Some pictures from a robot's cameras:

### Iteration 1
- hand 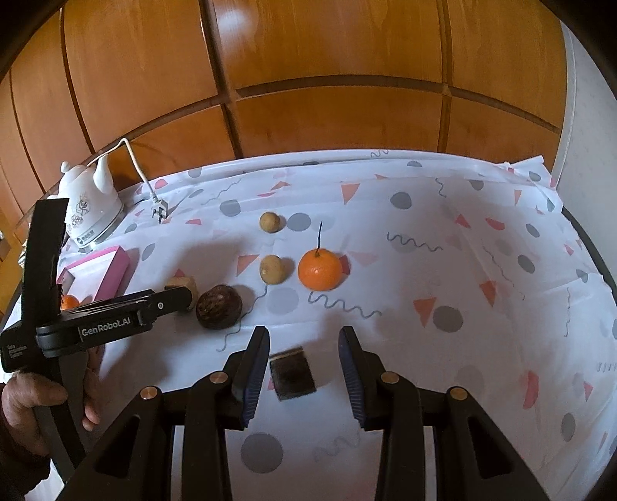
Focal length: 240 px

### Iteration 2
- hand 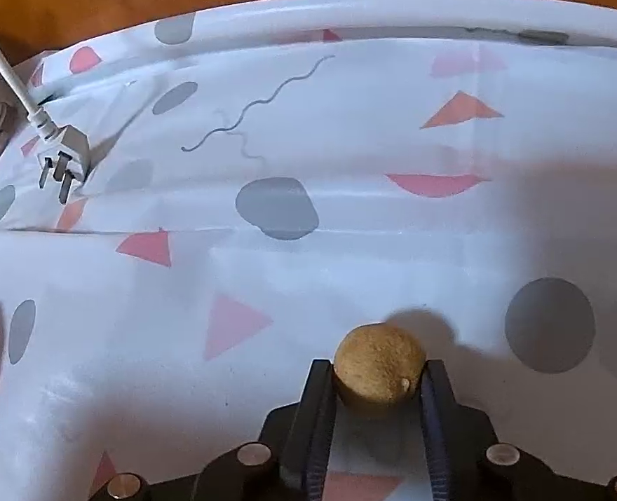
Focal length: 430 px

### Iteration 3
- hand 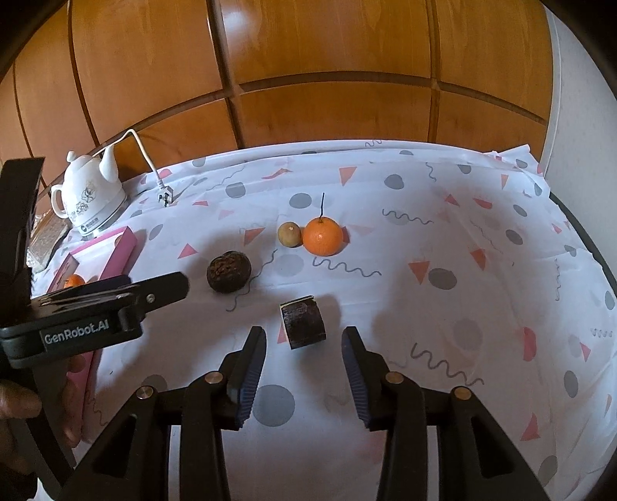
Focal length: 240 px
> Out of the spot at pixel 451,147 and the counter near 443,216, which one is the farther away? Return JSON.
{"estimate": "spot at pixel 451,147"}
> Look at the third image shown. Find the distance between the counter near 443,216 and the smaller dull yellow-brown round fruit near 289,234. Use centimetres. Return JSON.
{"estimate_cm": 20.5}
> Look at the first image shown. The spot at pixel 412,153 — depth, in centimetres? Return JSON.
{"estimate_cm": 36.9}
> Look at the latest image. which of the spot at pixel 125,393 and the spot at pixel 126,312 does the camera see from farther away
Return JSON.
{"estimate": "spot at pixel 125,393"}
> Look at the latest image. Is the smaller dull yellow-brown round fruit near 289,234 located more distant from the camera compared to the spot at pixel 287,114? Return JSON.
{"estimate": false}
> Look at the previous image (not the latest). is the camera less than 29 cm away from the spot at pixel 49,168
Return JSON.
{"estimate": true}
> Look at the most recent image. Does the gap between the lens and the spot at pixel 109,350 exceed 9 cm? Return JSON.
{"estimate": true}
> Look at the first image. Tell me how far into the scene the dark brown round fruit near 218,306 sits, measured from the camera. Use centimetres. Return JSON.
{"estimate_cm": 19.6}
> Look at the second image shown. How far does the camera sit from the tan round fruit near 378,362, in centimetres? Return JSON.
{"estimate_cm": 10.9}
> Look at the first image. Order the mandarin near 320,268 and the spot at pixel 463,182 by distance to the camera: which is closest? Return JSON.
{"estimate": "mandarin near 320,268"}
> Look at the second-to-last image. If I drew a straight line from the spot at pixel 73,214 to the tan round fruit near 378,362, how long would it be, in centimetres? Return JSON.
{"estimate_cm": 16.9}
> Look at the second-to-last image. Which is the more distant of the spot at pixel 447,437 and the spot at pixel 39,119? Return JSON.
{"estimate": "spot at pixel 39,119"}
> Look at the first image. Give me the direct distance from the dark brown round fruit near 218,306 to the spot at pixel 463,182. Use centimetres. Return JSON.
{"estimate_cm": 36.0}
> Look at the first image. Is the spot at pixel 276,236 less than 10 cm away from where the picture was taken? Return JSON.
{"estimate": false}
